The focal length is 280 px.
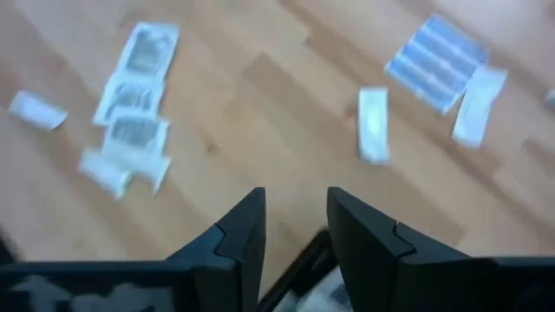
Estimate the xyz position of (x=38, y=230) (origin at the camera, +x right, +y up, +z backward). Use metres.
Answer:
(-0.204, -0.064, -0.241)

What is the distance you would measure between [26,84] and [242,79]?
0.211 meters

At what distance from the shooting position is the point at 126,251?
0.754ft

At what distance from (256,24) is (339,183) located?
0.157 metres

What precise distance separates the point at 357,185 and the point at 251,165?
8.5 cm

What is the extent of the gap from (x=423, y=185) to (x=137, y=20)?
0.956ft

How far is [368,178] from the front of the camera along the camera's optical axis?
218 mm

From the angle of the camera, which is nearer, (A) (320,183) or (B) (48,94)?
(A) (320,183)

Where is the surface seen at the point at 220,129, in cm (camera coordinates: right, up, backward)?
(-4.7, 2.2, -23.9)

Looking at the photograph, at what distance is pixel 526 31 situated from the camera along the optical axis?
0.732ft

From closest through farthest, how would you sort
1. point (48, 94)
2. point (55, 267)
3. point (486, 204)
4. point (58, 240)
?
point (55, 267)
point (486, 204)
point (58, 240)
point (48, 94)

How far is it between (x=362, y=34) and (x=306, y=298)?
0.211m

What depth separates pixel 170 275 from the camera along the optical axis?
3.4 cm

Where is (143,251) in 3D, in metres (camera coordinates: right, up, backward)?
(-0.107, -0.077, -0.228)

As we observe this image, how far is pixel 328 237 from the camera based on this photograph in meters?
0.212

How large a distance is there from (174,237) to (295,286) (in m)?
0.102

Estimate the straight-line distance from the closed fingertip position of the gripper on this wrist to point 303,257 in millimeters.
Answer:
119

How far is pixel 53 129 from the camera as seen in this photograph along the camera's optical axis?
25.7 cm

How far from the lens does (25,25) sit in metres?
0.282

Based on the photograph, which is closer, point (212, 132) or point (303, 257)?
point (303, 257)

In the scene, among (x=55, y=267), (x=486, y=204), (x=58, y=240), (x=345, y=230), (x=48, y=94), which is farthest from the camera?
(x=48, y=94)

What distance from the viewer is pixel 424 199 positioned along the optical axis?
211mm

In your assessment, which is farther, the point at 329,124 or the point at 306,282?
the point at 329,124

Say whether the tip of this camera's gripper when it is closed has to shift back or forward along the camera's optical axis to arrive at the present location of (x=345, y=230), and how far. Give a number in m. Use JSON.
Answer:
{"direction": "back", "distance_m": 0.021}

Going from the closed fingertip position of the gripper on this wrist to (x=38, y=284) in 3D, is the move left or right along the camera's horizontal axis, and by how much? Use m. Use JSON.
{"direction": "left", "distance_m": 0.039}

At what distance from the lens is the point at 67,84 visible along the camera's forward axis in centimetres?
26.4

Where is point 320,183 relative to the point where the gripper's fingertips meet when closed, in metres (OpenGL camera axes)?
(0.024, -0.003, -0.113)
